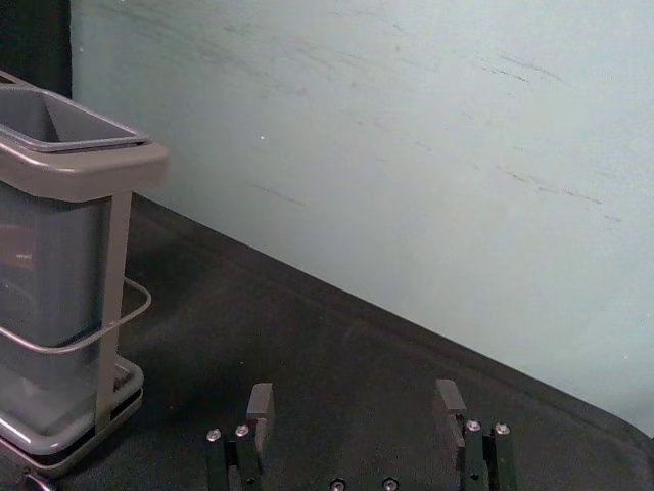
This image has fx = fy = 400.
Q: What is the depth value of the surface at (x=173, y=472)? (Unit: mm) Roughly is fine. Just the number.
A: 231
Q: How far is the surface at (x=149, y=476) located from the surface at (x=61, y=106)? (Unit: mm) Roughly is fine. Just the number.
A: 199
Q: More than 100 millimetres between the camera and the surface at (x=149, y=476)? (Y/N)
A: Y
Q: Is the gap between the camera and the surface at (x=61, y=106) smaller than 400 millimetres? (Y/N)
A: Y
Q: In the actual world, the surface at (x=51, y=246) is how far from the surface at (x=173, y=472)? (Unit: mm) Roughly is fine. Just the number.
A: 155
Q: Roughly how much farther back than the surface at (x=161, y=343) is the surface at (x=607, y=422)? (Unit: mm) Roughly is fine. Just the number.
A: 77
